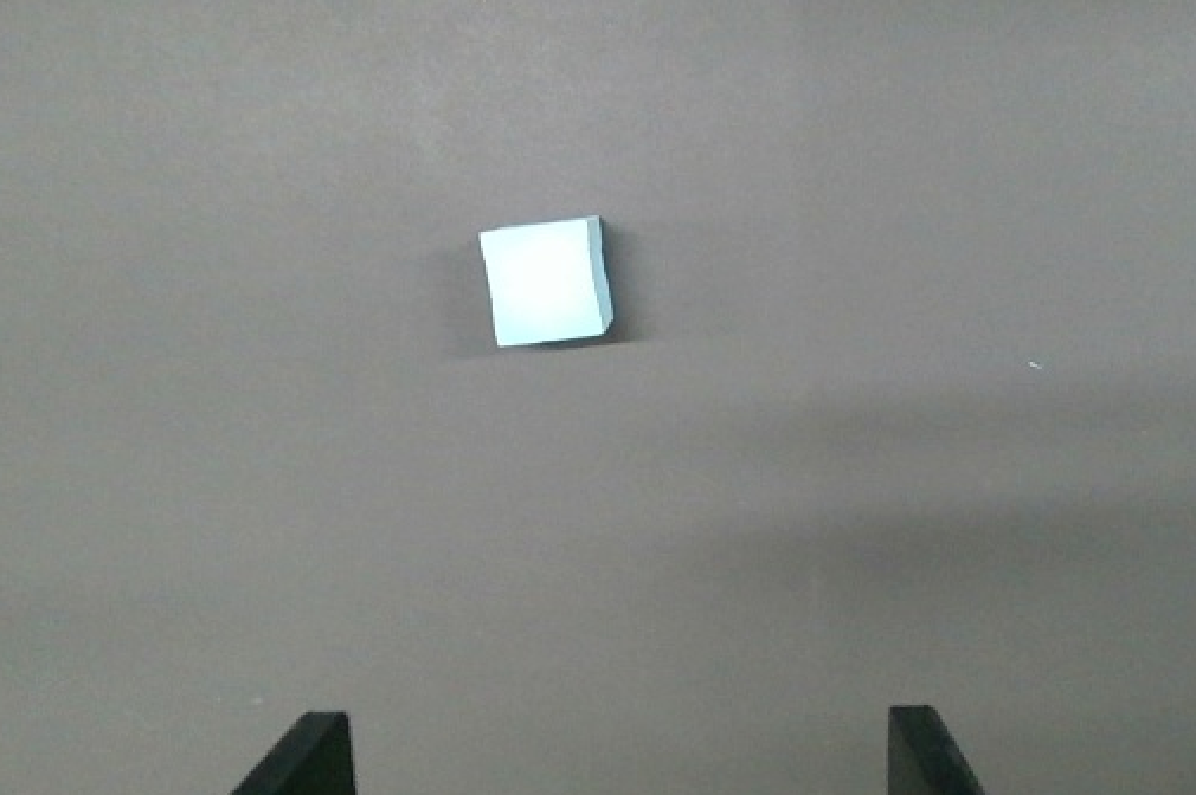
What's the grasp width for the block at (545, 270)? Answer in a sentence.
Answer:
The breadth of the block at (545, 270) is about 6 cm.
Estimate how far from the lens the block at (545, 270) is. Answer in a sentence.
Answer:
The distance from the camera to the block at (545, 270) comes out to 49 cm.
